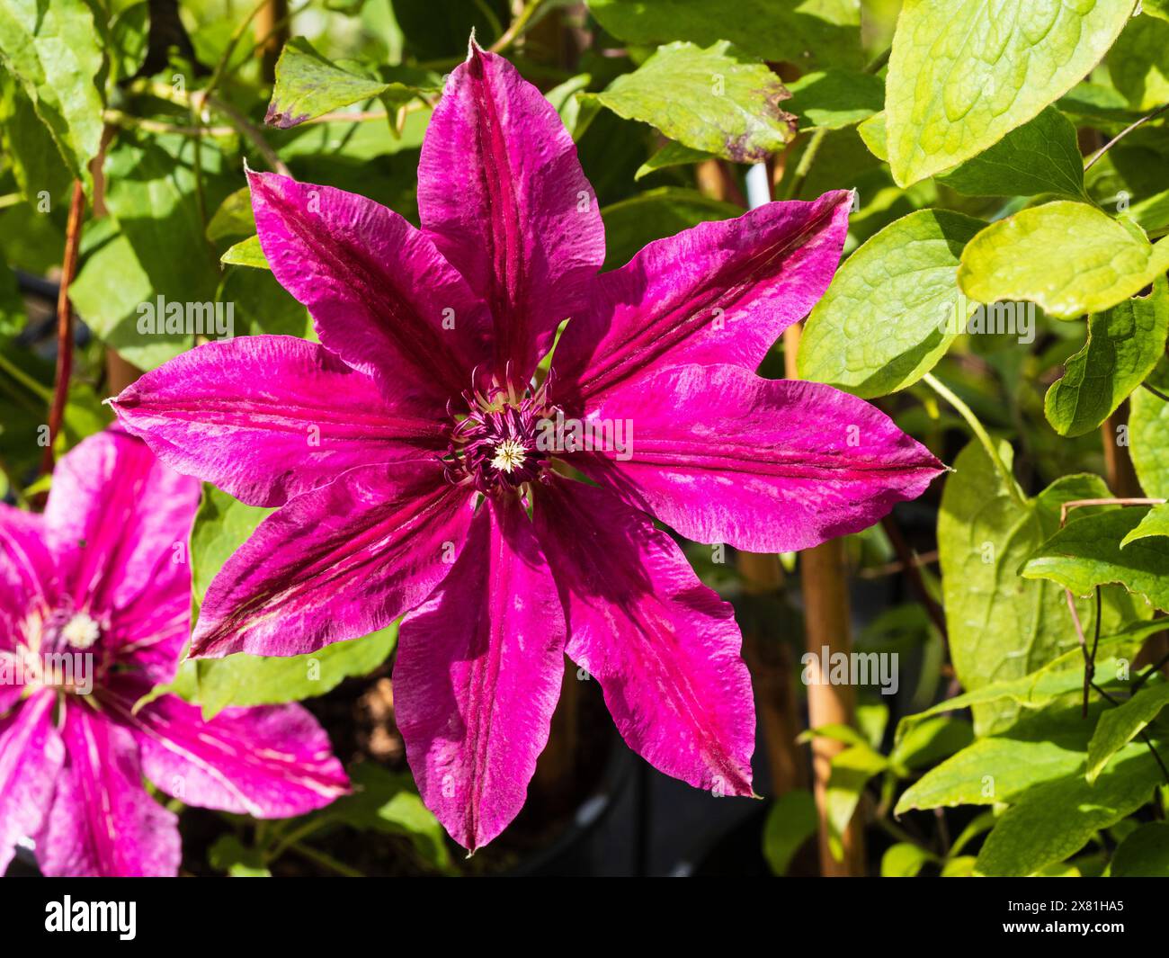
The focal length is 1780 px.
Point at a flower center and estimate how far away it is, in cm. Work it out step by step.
Pixel: (498, 440)
Endpoints: (462, 485), (541, 386)
Span in pixels = sqrt((541 - 462)^2 + (485 - 386)^2) = 127 px
Real span ≈ 2.2 cm
Distance from the camera = focal length * real span / span in pixels = 1780 * 2.2 / 127 = 30.8 cm
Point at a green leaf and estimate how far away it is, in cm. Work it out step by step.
Pixel: (992, 578)
Endpoints: (1001, 443), (1003, 720)
Span in pixels = sqrt((1003 - 1001)^2 + (720 - 443)^2) = 277 px
Real span ≈ 5.7 cm
Distance from the camera = focal length * real span / span in pixels = 1780 * 5.7 / 277 = 36.6 cm
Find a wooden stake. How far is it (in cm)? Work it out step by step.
Pixel: (834, 641)
Endpoints: (798, 323), (844, 875)
Span in pixels = sqrt((844 - 798)^2 + (875 - 323)^2) = 554 px
Real span ≈ 12.8 cm
Distance from the camera = focal length * real span / span in pixels = 1780 * 12.8 / 554 = 41.1 cm
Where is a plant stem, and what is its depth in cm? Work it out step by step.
Pixel: (65, 320)
Endpoints: (50, 470), (78, 180)
Span in pixels = sqrt((78 - 50)^2 + (470 - 180)^2) = 291 px
Real span ≈ 6.6 cm
Distance from the camera = focal length * real span / span in pixels = 1780 * 6.6 / 291 = 40.4 cm
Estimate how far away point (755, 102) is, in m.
0.316
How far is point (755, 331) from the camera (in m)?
0.303
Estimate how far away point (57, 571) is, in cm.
39.7
